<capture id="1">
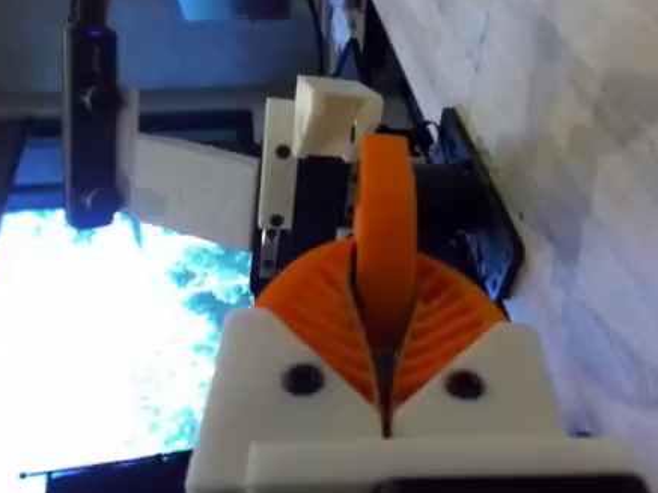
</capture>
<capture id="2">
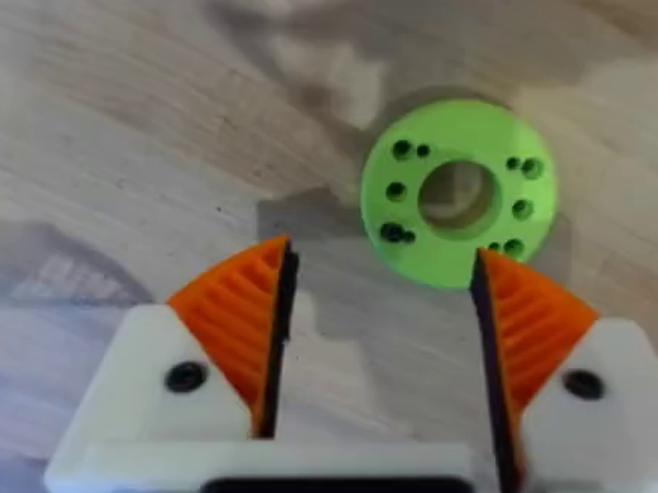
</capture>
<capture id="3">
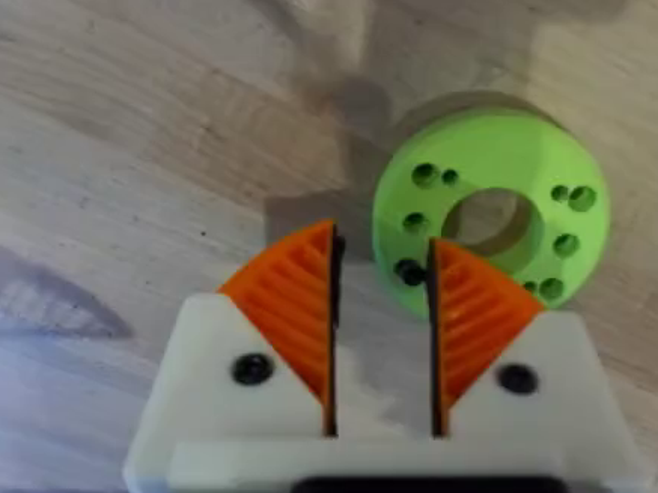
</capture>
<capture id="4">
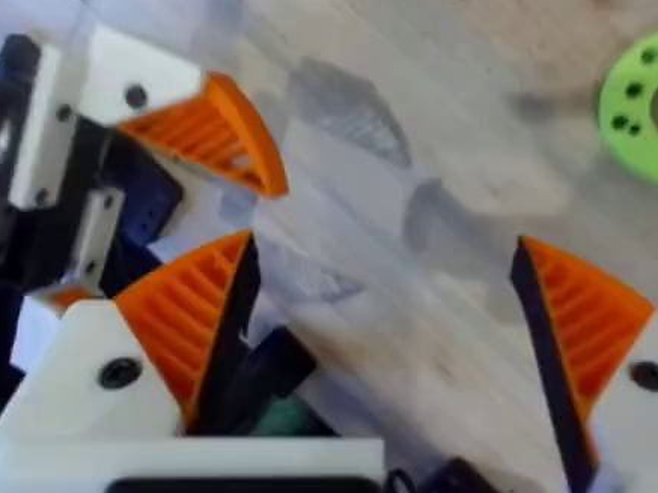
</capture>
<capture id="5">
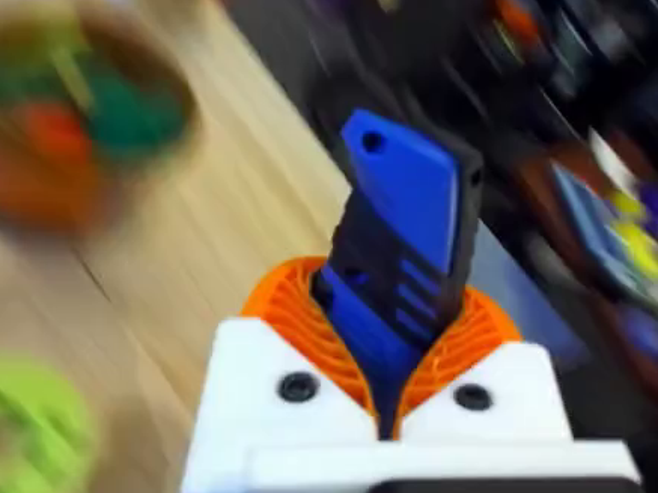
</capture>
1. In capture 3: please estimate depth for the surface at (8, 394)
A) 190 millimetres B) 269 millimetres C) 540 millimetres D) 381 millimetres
B
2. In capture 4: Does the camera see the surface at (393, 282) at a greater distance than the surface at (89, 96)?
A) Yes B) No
A
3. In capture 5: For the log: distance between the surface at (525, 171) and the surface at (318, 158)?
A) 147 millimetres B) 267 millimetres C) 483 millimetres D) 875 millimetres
D
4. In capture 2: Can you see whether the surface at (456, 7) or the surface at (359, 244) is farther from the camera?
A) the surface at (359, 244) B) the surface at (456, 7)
A
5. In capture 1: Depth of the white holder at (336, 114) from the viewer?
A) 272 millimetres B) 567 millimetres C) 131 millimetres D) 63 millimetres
A
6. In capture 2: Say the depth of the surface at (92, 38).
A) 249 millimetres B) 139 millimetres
A
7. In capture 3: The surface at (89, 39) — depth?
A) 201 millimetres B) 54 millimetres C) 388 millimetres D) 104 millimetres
A
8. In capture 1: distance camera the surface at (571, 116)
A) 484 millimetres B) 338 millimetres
B
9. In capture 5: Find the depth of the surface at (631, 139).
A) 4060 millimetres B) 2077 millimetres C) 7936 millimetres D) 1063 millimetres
B
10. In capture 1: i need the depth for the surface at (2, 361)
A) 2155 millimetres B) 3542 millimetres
A
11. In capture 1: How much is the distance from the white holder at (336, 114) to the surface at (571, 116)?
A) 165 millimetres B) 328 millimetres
A
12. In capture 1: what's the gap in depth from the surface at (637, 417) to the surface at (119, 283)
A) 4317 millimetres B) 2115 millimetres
B
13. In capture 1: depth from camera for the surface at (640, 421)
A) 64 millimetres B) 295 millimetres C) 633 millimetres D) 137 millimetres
B
